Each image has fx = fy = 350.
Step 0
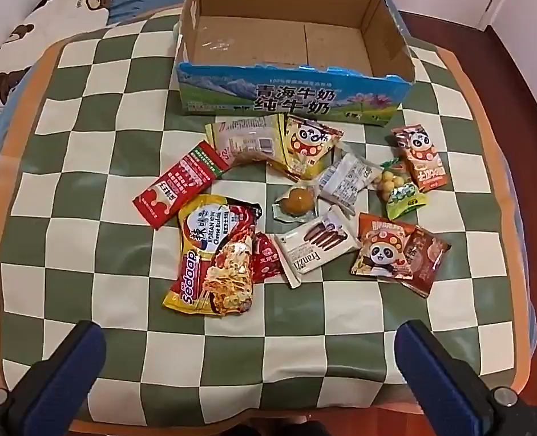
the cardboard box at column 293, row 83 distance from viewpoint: 29 cm
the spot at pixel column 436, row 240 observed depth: 30 cm
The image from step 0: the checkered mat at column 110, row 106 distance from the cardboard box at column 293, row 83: 21 cm
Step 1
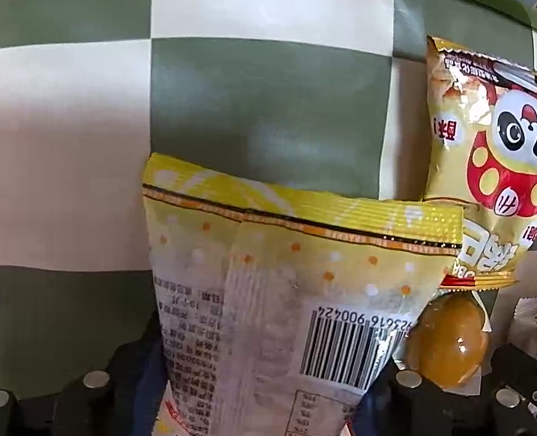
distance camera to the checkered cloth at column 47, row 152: 11 cm
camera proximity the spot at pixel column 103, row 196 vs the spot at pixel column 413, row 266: The spot at pixel column 413, row 266
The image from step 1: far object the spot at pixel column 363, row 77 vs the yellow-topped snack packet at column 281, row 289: The spot at pixel column 363, row 77
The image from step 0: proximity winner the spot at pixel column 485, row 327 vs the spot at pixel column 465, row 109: The spot at pixel column 485, row 327
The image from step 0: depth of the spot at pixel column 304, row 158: 32 cm
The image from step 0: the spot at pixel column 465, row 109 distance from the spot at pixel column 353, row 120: 16 cm
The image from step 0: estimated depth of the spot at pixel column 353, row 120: 34 cm
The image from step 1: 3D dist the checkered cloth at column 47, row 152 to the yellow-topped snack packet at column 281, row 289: 10 cm
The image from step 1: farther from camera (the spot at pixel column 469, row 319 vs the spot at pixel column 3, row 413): The spot at pixel column 469, row 319
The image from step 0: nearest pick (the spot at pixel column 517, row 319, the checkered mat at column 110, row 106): The spot at pixel column 517, row 319
